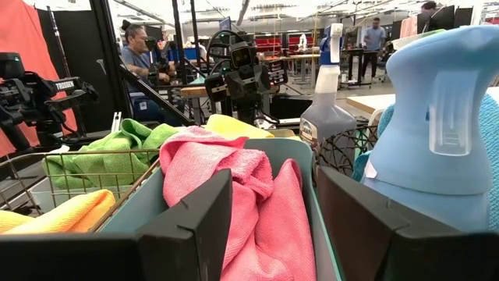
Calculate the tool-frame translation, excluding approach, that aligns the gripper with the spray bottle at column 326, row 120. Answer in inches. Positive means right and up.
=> 4.8, -2.5
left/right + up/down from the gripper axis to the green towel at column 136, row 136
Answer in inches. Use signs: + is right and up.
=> -7.6, -3.2
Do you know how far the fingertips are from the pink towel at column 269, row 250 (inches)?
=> 7.9
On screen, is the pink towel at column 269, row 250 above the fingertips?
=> no
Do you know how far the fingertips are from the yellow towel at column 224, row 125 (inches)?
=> 16.6
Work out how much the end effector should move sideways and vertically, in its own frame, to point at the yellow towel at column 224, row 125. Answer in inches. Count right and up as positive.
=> -2.4, -3.8
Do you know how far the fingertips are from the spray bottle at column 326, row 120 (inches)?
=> 14.0
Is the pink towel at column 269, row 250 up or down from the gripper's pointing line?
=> down
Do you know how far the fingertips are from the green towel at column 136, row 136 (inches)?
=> 14.1
